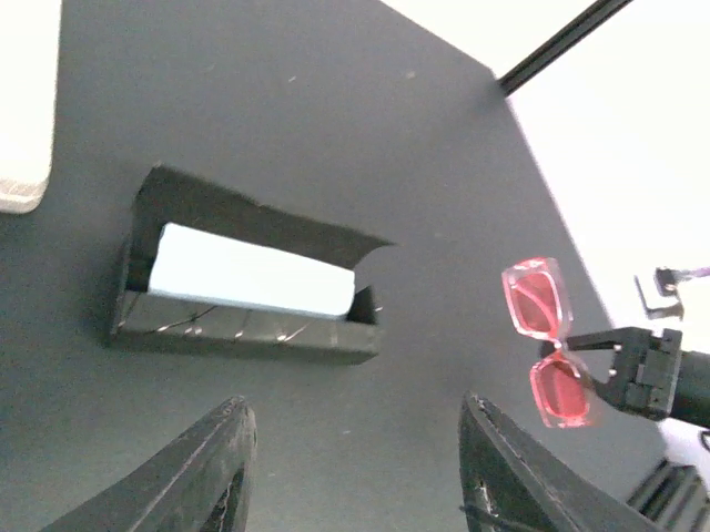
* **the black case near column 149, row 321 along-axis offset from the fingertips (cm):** 10.2
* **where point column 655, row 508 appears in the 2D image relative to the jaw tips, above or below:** below
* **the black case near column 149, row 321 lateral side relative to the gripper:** left
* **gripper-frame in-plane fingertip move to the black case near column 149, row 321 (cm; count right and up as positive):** (-10.0, -4.1)
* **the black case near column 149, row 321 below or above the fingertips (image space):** above
